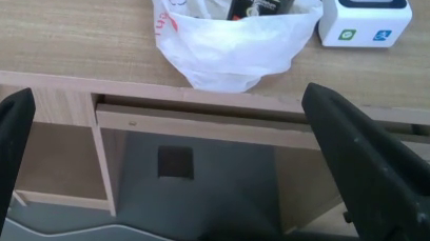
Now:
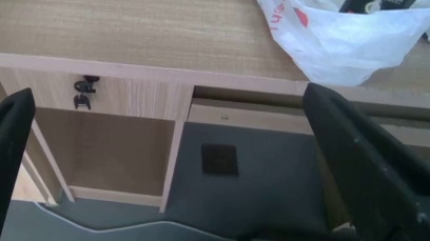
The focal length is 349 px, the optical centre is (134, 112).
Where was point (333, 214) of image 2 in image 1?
[285, 217]
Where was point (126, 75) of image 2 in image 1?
[15, 82]
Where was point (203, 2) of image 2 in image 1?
[104, 7]
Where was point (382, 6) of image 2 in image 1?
[259, 12]
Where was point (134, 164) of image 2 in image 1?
[82, 168]
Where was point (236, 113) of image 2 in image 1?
[142, 118]
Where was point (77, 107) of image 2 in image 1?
out of view
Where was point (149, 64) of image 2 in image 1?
[34, 71]
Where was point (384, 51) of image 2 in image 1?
[259, 57]
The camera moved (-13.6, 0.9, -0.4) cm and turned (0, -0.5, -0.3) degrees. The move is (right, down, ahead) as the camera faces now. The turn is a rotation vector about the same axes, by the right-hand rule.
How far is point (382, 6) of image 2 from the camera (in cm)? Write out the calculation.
Match in image 1: (259, 12)
Lens distortion: small
Without the rotation = (259, 12) rotated by (0, 0.5, 0.3) degrees = (263, 12)
Parallax in x = 263 - 382 = -119 px
Pixels from centre = 263 - 134 = 129 px
Depth = (focal length * move right - pixels from centre * move ahead) / parallax = (349 * (-13.6) - 129 * (-0.4)) / (-119) = (-4746.4 - (-51.6)) / (-119) = -4694.8 / (-119) = 39.5 cm
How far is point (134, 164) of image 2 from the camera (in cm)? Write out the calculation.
Match in image 1: (82, 168)
Lens distortion: small
Without the rotation = (82, 168) rotated by (0, 0.5, 0.3) degrees = (85, 168)
Parallax in x = 85 - 134 = -49 px
Pixels from centre = 85 - 134 = -49 px
Depth = (focal length * move right - pixels from centre * move ahead) / parallax = (349 * (-13.6) - (-49) * (-0.4)) / (-49) = (-4746.4 - 19.6) / (-49) = -4766 / (-49) = 97.3 cm
